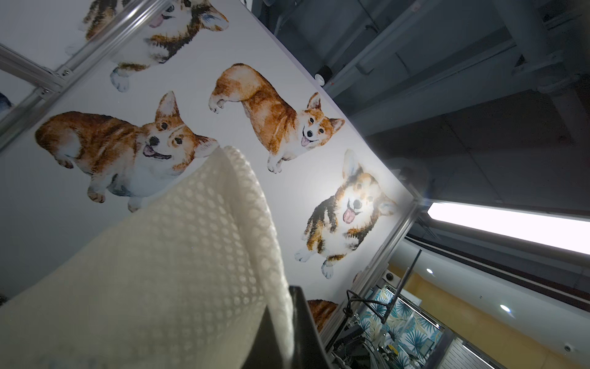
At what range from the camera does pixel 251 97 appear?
0.664m

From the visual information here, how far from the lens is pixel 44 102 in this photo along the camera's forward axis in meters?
0.507

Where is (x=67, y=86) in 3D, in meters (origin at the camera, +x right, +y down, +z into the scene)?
(-0.564, -0.225, 0.525)

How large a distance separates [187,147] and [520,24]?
5.445 feet

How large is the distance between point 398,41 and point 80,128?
7.079ft

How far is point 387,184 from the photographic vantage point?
0.767 m

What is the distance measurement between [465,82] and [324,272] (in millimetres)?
1914

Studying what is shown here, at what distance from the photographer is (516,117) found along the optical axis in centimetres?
204.3

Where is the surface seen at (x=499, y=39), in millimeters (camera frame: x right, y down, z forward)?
(1679, -1050, 1635)

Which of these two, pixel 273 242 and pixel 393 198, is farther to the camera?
pixel 393 198

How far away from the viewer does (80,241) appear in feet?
1.806

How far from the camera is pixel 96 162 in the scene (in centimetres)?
55.8

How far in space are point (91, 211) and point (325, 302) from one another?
747mm

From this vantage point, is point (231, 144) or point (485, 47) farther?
point (485, 47)

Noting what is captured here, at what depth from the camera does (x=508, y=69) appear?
4.579ft

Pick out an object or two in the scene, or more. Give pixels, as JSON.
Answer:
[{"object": "laundry bag", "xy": [159, 271]}]

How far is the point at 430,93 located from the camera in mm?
1959

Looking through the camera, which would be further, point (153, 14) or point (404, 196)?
point (404, 196)
